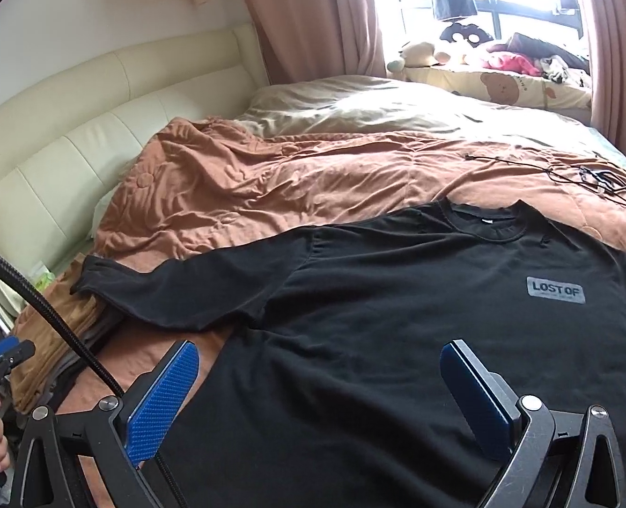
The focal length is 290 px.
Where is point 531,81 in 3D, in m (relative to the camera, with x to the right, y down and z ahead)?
(1.113, -0.894, 0.978)

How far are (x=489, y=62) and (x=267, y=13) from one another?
123.4 centimetres

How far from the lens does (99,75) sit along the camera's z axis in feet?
2.211

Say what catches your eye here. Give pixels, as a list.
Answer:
- bed (323, 187)
- black shirt (417, 318)

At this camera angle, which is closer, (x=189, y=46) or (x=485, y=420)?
(x=485, y=420)

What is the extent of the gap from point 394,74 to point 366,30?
0.909ft

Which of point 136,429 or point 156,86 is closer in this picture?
point 136,429

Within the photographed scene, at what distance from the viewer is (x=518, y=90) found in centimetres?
103.2

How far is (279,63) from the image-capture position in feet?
4.297

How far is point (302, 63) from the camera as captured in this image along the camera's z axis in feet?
4.102

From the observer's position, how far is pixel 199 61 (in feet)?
3.476

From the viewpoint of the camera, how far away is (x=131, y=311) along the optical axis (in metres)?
0.402

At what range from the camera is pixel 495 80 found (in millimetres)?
1064

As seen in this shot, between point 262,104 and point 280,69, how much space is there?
288 mm

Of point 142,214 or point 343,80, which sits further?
point 343,80

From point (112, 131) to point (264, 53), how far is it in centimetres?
95.3

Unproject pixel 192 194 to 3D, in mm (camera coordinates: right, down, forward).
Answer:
(-317, -156, 709)

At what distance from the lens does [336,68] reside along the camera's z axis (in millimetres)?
1213
